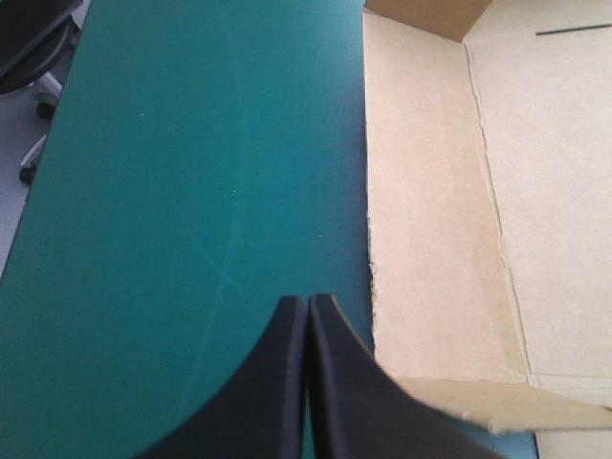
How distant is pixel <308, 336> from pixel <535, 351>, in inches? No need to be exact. 10 inches
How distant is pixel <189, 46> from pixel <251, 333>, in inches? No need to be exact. 12 inches
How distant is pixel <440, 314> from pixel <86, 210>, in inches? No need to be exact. 12 inches
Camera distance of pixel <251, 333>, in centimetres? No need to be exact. 33 centimetres
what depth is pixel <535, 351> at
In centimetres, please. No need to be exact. 29 centimetres
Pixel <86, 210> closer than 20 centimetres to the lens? Nope
